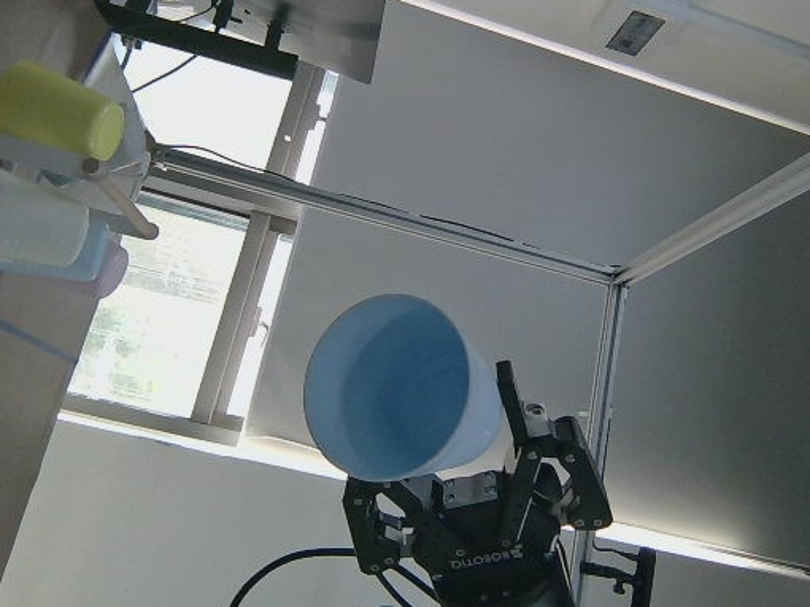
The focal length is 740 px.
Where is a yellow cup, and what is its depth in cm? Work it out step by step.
Location: (38, 104)
Opposite edges: (48, 145), (67, 78)
Size in pixels = sqrt((67 - 48)^2 + (145 - 78)^2) = 70 px
Actual size ≈ 6.0 cm
Depth = focal length * actual size / size in pixels = 740 * 6.0 / 70 = 63.4 cm
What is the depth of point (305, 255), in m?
2.538
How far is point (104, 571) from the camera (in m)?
2.104
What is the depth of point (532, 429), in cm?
41.3
